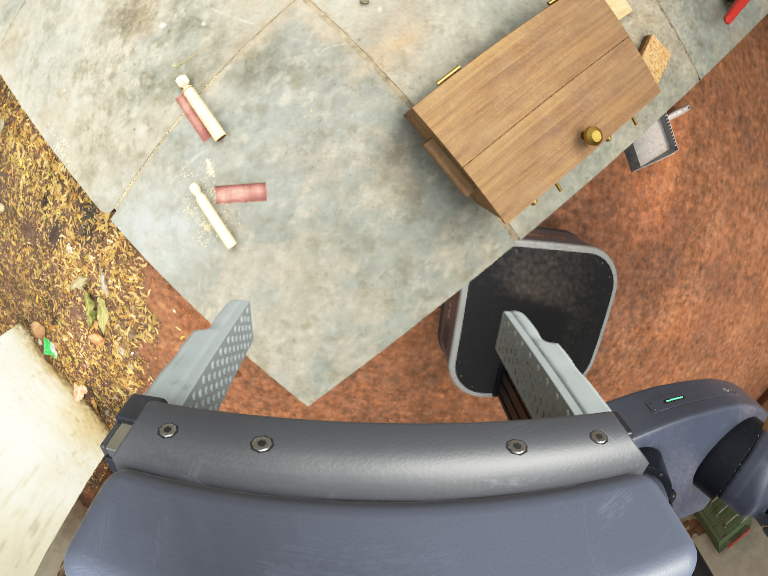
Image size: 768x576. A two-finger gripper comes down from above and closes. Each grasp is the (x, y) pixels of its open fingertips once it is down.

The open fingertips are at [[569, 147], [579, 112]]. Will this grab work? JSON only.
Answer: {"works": false, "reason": "slips"}

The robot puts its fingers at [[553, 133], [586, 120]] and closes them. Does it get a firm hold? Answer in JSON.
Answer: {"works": false, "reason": "slips"}

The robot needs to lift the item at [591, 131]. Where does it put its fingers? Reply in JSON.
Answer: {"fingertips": [[585, 119], [586, 151]]}

